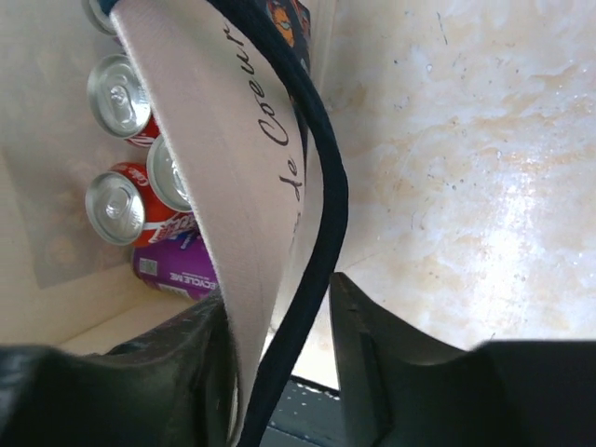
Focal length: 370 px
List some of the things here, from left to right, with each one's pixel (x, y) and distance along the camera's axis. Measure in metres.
1. red soda can: [119, 103]; 0.240 m
2. red soda can: [122, 206]; 0.257 m
3. red soda can: [165, 178]; 0.243 m
4. purple soda can: [182, 264]; 0.297 m

